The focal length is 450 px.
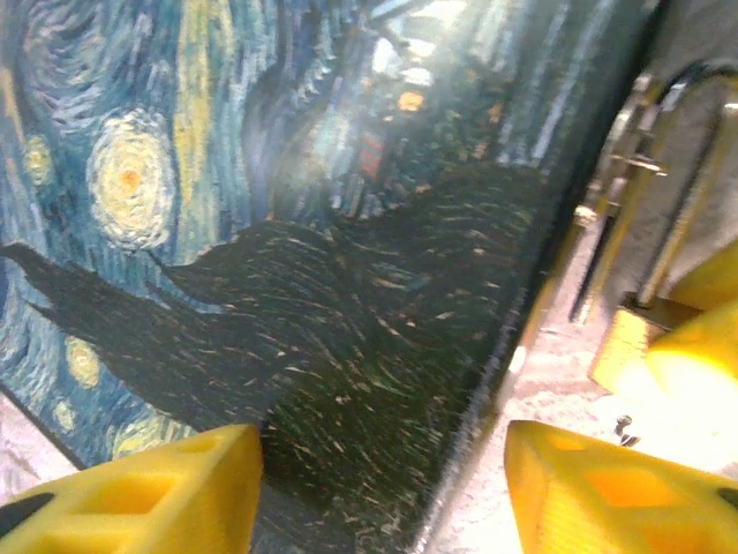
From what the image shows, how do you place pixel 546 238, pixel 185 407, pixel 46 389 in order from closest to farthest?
pixel 546 238 → pixel 185 407 → pixel 46 389

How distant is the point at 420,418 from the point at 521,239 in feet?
0.11

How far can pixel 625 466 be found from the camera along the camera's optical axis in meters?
0.07

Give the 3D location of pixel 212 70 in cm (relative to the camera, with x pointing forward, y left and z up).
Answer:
(8.3, 3.0, 3.8)

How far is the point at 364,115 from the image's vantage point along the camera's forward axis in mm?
70

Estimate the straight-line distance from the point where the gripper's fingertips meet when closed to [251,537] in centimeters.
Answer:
3.9

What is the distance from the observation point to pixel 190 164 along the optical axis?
0.292 feet

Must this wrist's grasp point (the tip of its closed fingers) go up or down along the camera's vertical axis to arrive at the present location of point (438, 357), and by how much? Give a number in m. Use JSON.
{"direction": "up", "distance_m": 0.022}

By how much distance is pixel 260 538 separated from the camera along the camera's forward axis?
0.333 feet

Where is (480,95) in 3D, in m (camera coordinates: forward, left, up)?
(0.062, -0.014, 0.025)

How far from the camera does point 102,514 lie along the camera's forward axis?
0.201ft

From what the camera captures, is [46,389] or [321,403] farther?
[46,389]

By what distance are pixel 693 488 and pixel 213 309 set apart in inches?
3.42

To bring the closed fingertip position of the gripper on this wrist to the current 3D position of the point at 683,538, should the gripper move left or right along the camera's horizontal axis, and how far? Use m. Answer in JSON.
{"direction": "right", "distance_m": 0.038}

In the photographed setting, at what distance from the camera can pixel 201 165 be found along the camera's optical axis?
88mm

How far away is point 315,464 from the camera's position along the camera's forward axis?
3.46 inches

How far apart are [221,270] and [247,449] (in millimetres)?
35

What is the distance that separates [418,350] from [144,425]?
0.08 meters

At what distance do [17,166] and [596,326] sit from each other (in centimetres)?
16.8

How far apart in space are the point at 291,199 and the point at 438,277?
0.097ft

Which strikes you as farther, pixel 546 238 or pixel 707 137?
pixel 707 137

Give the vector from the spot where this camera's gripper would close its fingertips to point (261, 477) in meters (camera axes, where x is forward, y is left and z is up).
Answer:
(0.007, 0.027, -0.009)

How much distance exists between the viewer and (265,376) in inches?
3.51

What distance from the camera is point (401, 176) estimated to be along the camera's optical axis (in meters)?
0.07

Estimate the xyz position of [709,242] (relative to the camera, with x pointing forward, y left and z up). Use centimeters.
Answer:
(12.0, -9.0, 0.9)

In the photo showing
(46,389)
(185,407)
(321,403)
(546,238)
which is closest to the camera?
(546,238)

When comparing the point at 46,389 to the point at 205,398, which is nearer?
the point at 205,398
